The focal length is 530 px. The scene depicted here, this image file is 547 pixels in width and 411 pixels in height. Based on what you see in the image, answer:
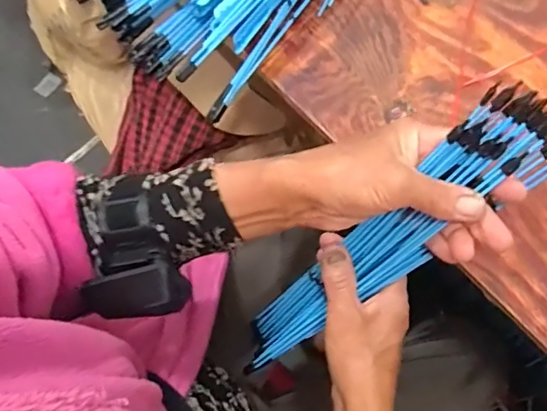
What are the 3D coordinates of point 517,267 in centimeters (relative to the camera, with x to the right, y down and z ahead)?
(19.4, 4.9, 39.9)

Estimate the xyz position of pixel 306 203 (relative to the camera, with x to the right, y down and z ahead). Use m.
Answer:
(0.023, -0.001, 0.348)

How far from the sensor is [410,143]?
0.336 meters

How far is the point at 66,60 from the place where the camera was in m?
1.360

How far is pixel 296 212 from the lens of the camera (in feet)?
1.169

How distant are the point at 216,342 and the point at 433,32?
452mm

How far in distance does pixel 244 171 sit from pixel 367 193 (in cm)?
8.4

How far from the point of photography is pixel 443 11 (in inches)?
19.30

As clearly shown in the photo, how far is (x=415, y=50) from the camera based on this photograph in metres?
0.477

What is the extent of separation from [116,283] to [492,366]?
45.5 cm

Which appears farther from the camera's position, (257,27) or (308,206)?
(257,27)

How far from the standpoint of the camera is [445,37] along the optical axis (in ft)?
1.576

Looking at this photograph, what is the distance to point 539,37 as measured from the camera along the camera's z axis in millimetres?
473

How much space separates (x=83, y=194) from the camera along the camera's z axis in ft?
1.252

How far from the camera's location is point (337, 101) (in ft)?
1.549

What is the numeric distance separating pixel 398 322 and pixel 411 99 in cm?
19.9

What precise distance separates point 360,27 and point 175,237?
10.40 inches

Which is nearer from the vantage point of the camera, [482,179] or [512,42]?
[482,179]

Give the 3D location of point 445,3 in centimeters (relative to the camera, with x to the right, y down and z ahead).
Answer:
(16.4, -18.9, 49.3)

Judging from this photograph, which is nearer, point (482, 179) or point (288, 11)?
point (482, 179)

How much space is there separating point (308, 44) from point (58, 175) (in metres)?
0.246
